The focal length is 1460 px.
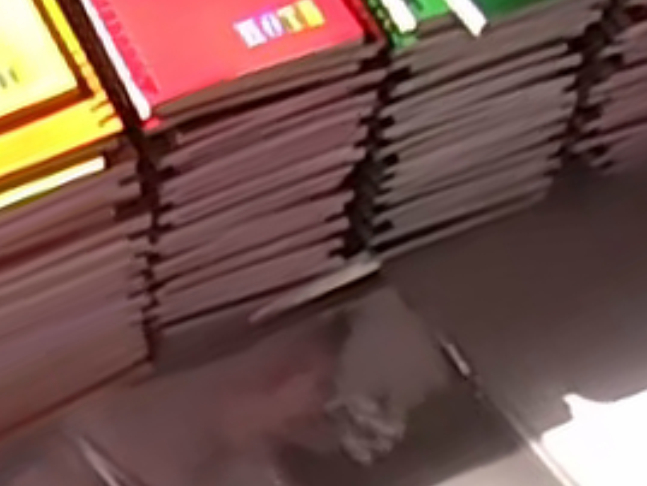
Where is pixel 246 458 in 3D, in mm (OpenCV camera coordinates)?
(-30, 82, 562)

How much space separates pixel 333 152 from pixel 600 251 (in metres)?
0.144

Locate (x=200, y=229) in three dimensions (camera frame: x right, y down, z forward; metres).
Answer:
(-0.046, -0.005, 0.550)

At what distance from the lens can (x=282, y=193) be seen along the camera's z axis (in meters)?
0.563

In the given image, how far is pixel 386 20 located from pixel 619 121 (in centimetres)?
15.5

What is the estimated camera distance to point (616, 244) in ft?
2.099

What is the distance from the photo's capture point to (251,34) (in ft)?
1.641

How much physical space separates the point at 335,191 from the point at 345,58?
3.18 inches

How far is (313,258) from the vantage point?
605mm

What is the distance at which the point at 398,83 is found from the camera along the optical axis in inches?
21.22

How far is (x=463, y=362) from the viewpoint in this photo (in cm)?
59.5

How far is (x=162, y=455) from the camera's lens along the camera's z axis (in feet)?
1.810

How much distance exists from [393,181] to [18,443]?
7.05 inches

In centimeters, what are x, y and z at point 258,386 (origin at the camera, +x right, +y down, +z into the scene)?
(-2.6, 5.8, 59.3)

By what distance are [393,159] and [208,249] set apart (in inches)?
3.14

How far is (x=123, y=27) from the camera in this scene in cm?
49.9

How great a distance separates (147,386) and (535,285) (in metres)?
0.170

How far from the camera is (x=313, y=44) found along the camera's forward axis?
19.85 inches
